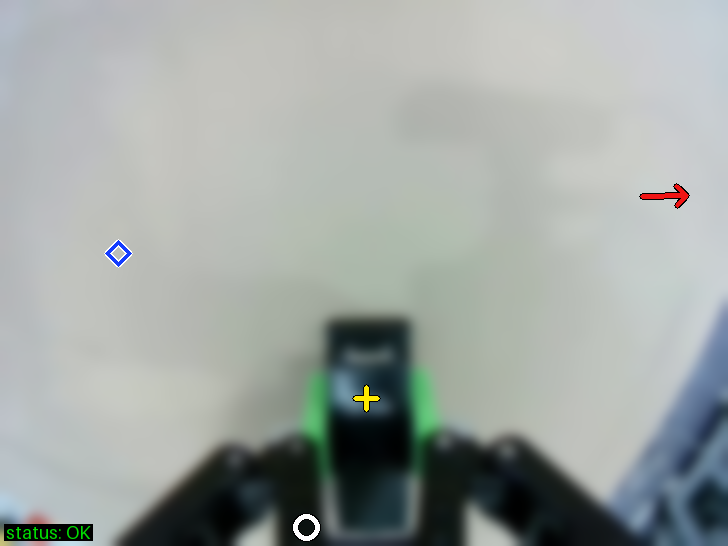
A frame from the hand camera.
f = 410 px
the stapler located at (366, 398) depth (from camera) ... 0.121 meters
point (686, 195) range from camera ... 0.139 meters
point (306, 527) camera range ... 0.077 meters
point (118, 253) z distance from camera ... 0.154 meters
